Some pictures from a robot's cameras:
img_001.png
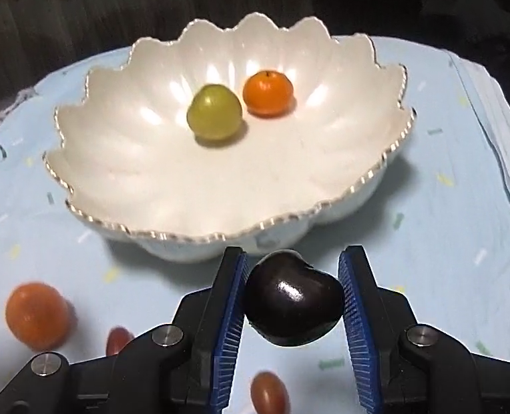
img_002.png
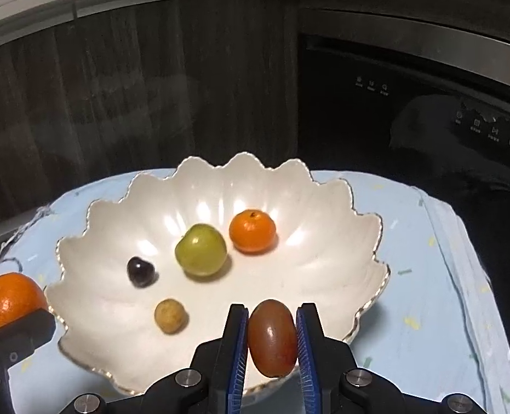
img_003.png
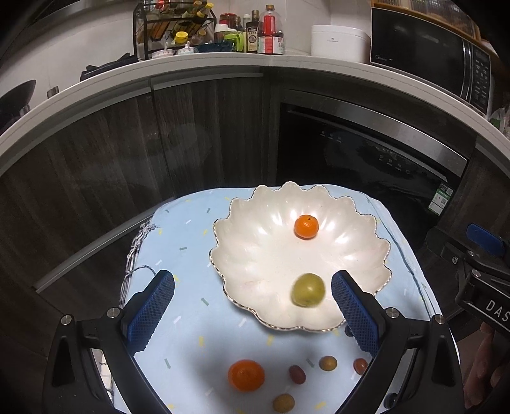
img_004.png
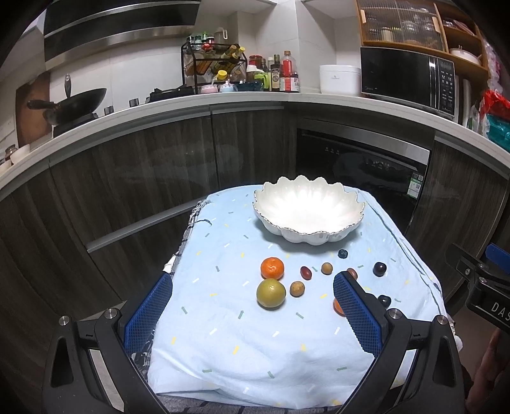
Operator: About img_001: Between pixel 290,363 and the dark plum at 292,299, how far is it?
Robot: ~135mm.
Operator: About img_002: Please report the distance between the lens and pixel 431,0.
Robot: ~331mm.
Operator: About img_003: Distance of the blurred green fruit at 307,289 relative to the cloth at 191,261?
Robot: ~202mm.
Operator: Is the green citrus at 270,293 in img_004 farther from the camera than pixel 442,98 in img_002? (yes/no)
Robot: No.
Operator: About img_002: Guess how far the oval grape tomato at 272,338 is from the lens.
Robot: ~104mm.
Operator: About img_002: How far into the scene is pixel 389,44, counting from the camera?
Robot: ~421mm.
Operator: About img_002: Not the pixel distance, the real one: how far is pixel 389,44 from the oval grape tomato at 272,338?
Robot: ~463mm.
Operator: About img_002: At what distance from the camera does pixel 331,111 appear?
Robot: ~598mm.
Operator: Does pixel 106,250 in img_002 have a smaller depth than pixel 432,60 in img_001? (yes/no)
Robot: Yes.
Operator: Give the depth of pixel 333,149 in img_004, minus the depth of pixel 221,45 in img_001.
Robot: 308mm.
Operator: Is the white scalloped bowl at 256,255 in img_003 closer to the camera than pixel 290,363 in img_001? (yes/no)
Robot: No.
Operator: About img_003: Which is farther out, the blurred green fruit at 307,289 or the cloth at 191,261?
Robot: The cloth.
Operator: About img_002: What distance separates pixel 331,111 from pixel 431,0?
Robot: ~294mm.
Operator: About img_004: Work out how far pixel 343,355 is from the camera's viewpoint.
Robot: ~208mm.
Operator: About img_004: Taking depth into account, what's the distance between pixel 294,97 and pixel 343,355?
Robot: ~880mm.
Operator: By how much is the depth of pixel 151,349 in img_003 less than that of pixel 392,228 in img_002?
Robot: 146mm.
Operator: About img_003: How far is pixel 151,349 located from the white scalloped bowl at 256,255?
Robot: ~233mm.
